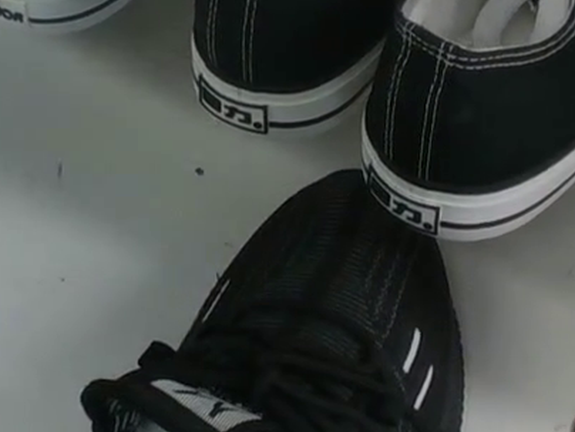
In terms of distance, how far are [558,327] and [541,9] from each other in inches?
5.29

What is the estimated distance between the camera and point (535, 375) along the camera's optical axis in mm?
501

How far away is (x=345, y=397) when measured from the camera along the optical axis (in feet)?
1.279

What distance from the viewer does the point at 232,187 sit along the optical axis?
0.565 meters

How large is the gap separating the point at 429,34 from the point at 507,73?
0.028 m

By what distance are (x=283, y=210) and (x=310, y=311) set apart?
0.074m

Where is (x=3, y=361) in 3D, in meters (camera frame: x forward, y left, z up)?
(0.503, 0.112, -0.058)

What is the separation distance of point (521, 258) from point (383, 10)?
13.8 cm

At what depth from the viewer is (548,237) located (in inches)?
21.52

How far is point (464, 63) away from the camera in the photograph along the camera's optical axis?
398 mm

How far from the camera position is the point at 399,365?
1.375 ft

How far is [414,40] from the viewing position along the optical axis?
403mm

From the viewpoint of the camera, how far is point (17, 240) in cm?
54.5

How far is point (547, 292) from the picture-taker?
0.527 m

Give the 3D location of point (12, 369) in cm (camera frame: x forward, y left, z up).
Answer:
(50.0, 10.8, -6.1)

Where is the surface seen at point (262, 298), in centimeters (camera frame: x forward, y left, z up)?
(44.6, 0.9, -2.8)

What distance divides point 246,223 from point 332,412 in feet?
0.602
